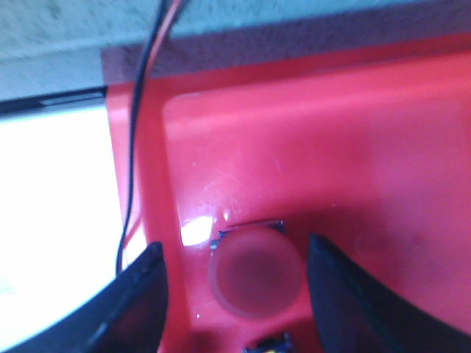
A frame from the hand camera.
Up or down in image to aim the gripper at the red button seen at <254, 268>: down
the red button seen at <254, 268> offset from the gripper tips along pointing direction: 0.022m
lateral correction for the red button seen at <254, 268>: right by 0.005m
